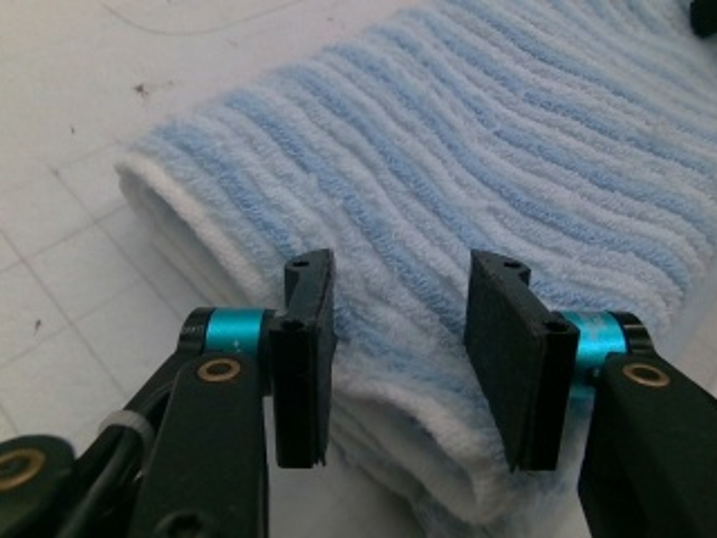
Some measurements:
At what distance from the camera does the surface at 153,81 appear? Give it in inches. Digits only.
6.6
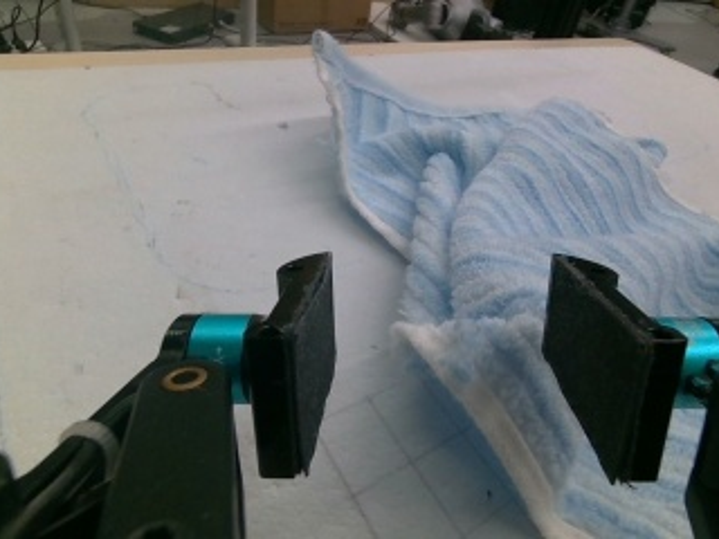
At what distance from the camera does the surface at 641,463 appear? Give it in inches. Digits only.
2.8
